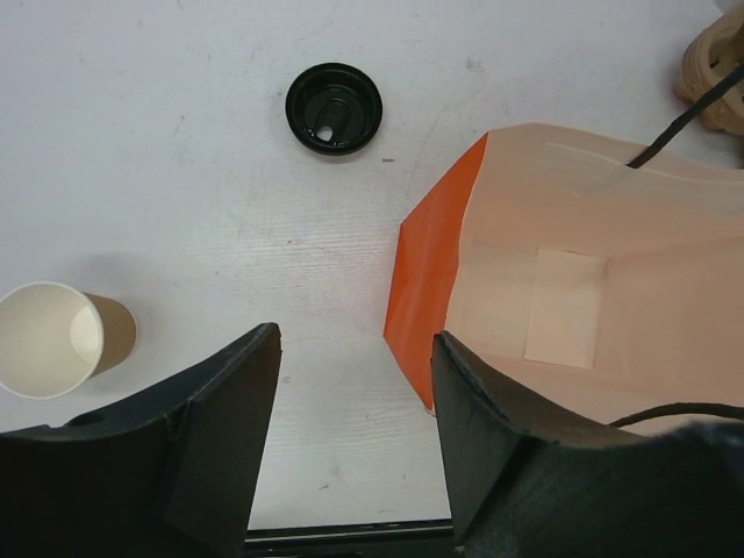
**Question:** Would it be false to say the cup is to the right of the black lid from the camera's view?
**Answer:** yes

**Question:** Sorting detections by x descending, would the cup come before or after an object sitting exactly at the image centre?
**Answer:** after

